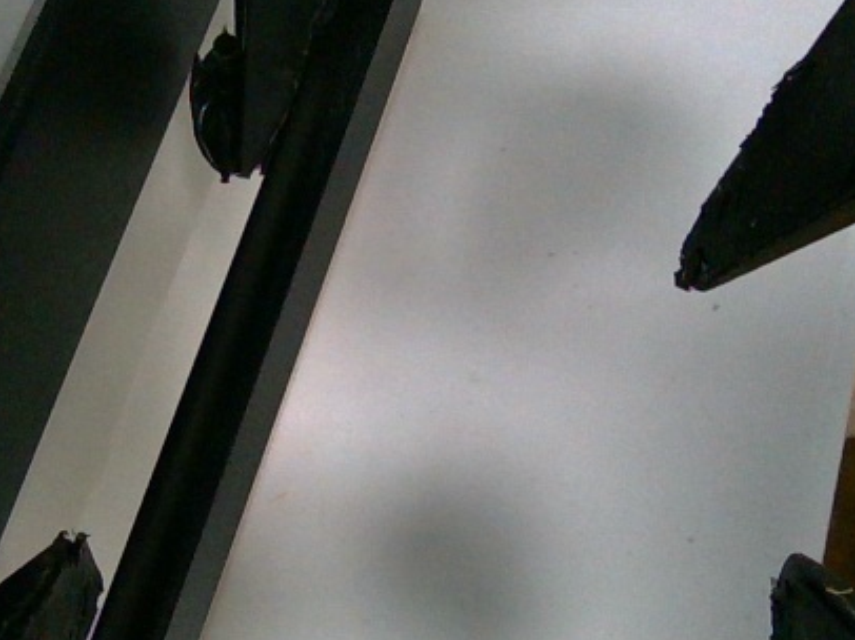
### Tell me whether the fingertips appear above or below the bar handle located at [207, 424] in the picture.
below

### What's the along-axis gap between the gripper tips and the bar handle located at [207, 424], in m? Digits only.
0.010

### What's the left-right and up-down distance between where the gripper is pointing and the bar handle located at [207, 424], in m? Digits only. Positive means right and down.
-0.026, -0.011

